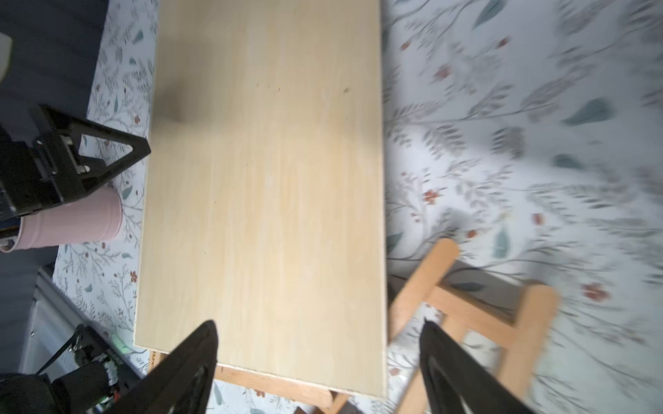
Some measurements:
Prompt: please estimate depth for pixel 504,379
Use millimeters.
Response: 181

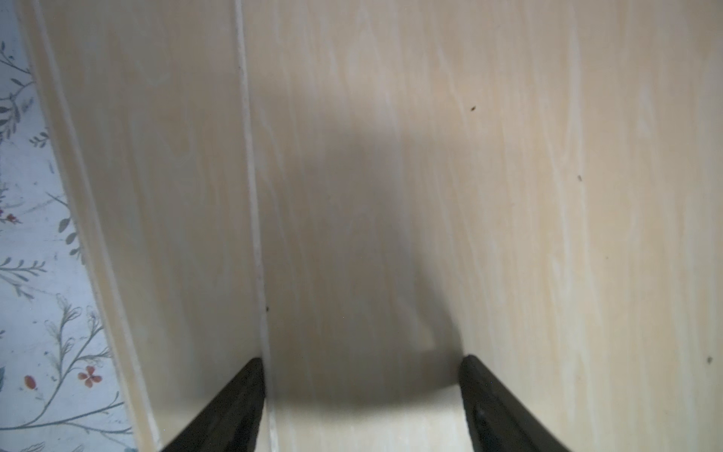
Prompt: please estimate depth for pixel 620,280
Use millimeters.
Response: 106

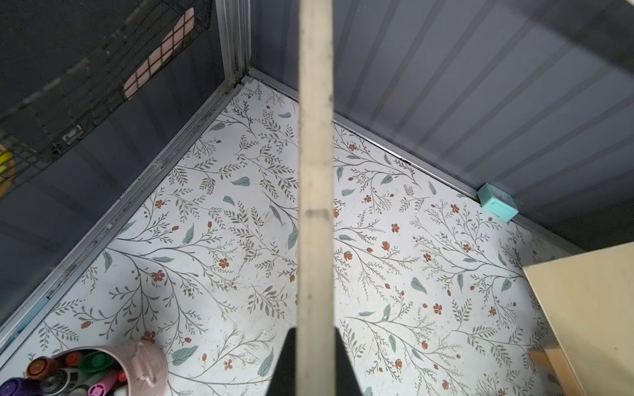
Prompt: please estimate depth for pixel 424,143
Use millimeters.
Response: 538

